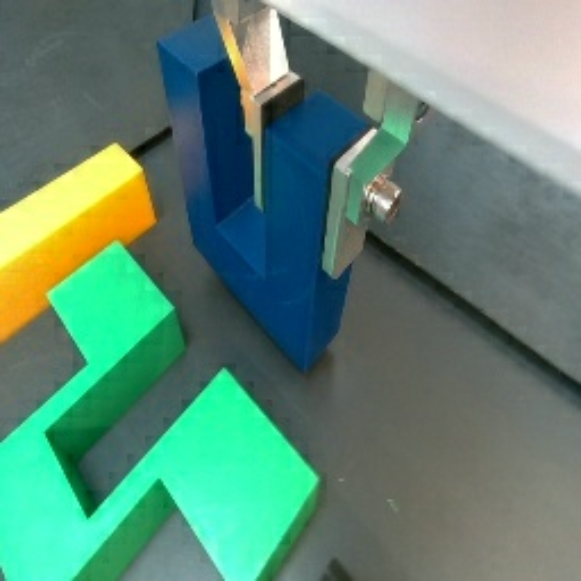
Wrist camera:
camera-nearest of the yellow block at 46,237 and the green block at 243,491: the green block
